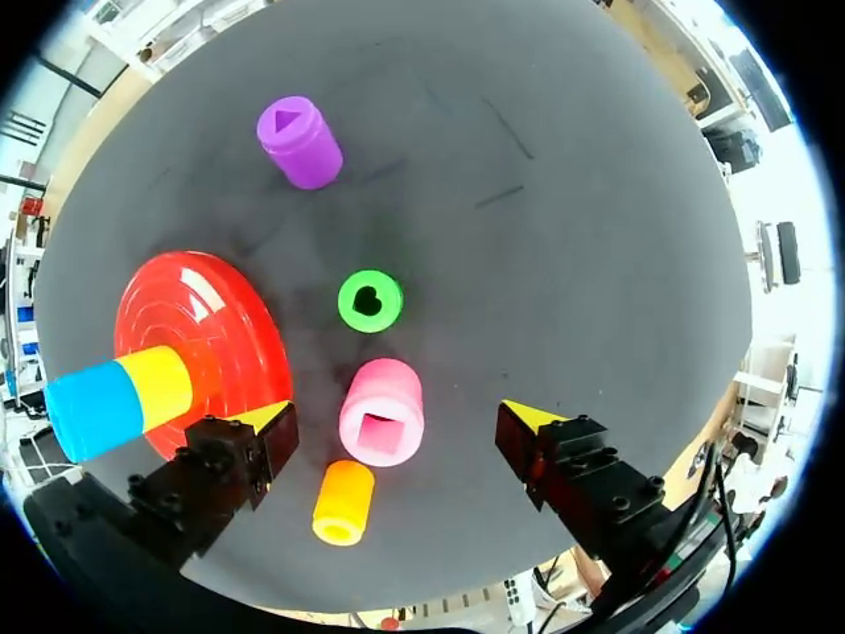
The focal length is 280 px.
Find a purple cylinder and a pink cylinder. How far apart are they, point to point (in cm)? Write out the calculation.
Purple cylinder: at (300, 143), depth ~ 10.6 cm
Pink cylinder: at (380, 412), depth ~ 10.4 cm
Difference across the image ~ 12.4 cm
Depth difference = 10.6 - 10.4 = 0.2 cm
Total distance = sqrt(difference across the image**2 + depth difference**2) = sqrt(12.4**2 + 0.2**2) = 12.4 cm
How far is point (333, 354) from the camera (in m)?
0.158
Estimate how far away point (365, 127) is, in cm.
15.2
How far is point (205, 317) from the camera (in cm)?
13.4
